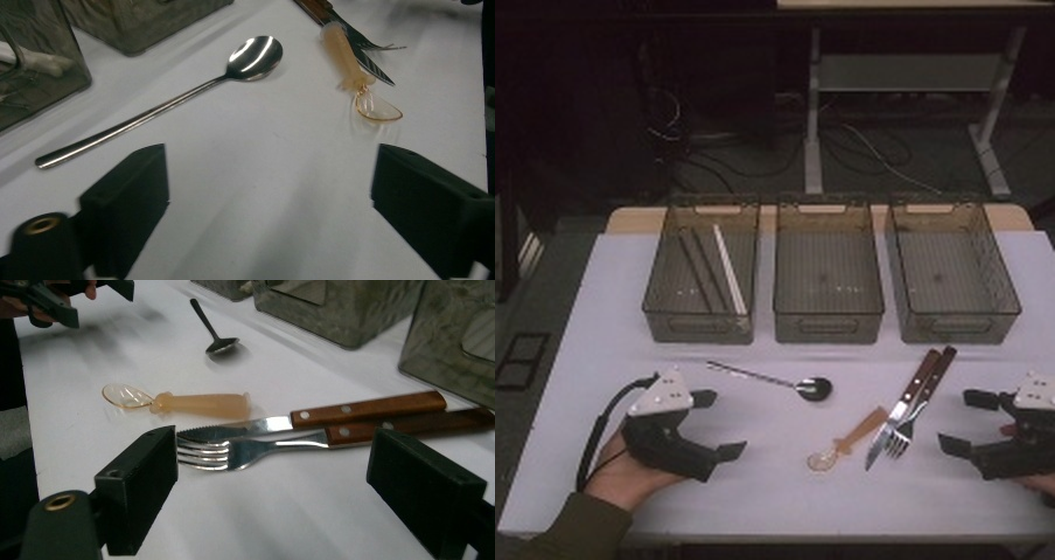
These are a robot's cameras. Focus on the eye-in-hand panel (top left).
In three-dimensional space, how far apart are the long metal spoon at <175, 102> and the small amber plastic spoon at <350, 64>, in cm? 14.6 cm
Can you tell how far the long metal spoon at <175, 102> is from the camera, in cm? 18.0 cm
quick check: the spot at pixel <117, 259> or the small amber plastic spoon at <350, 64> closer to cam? the spot at pixel <117, 259>
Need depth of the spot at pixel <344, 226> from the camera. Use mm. 138 mm
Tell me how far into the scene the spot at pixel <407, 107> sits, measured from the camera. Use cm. 20.5 cm
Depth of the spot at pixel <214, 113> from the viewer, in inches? 7.0 in
